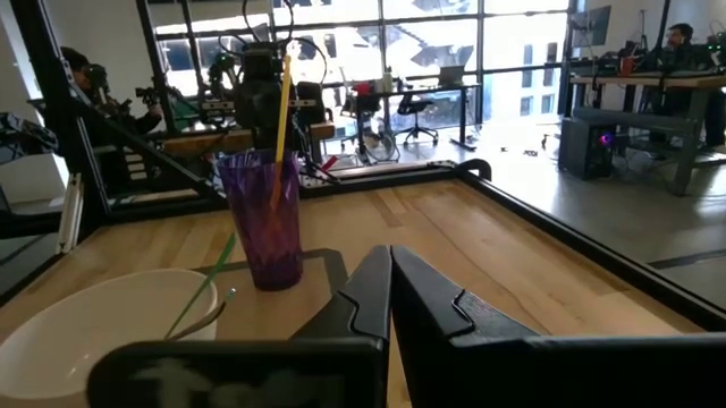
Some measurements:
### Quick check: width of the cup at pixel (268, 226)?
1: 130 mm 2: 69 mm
2

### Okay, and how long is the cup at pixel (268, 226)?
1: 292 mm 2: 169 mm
2

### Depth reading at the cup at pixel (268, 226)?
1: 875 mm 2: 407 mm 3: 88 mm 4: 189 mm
2

